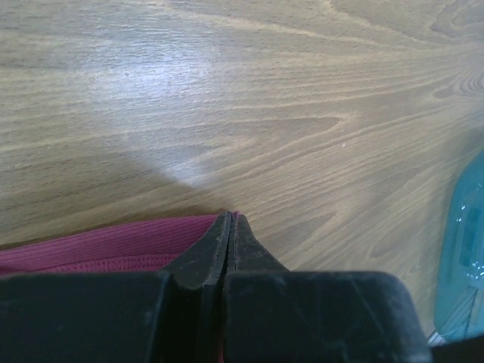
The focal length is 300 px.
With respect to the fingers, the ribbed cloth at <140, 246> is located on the left.
